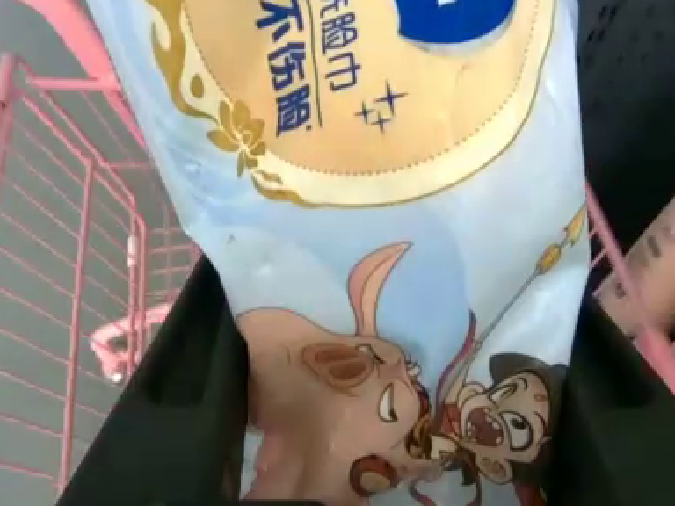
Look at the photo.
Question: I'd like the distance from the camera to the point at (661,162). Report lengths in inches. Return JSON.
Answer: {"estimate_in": 25.8}

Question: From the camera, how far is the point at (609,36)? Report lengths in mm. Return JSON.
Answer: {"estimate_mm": 494}

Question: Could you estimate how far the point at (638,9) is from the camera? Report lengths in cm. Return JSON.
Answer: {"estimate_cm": 47.4}

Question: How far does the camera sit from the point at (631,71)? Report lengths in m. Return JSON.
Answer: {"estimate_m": 0.538}

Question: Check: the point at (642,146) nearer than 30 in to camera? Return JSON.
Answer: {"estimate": true}

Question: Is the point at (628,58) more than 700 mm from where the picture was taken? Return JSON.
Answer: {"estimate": false}

